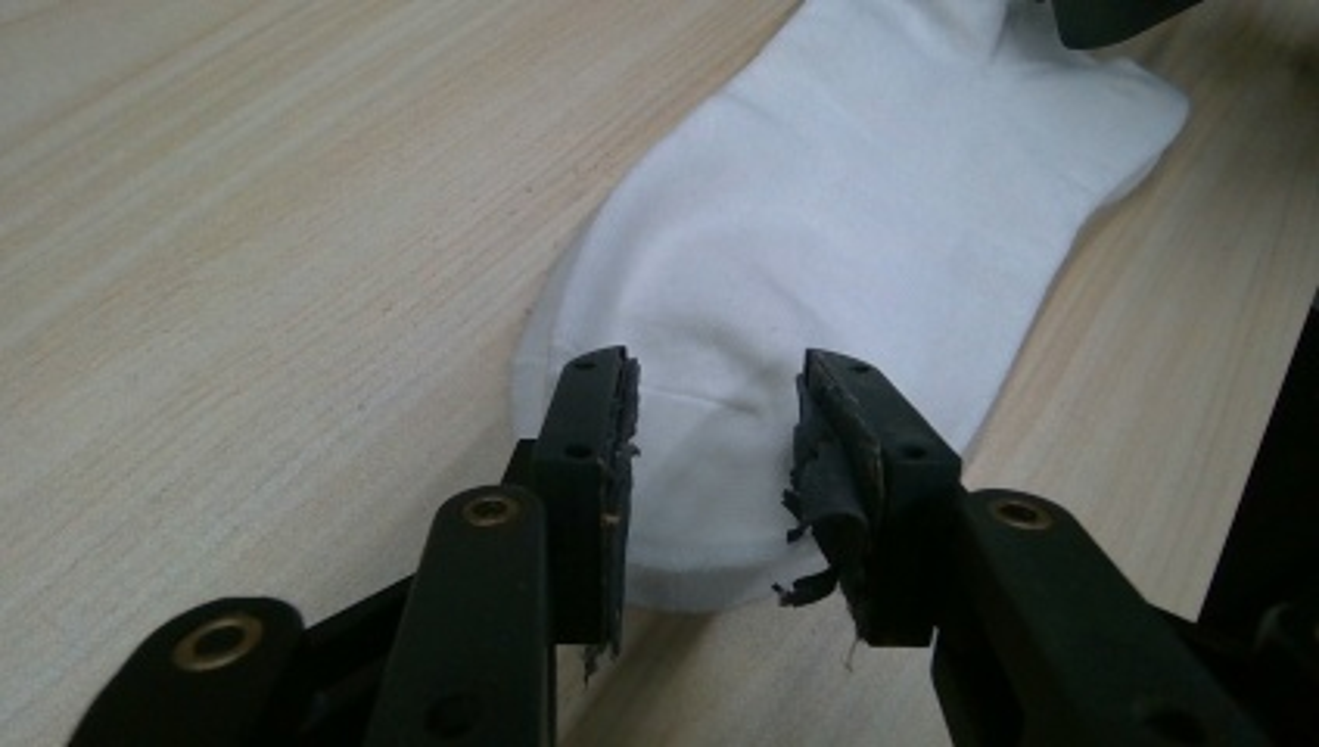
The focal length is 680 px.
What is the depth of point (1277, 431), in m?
0.148
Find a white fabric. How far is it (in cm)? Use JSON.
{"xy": [850, 216], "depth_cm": 14.8}
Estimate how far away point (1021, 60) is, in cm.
17.9
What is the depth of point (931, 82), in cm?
17.0
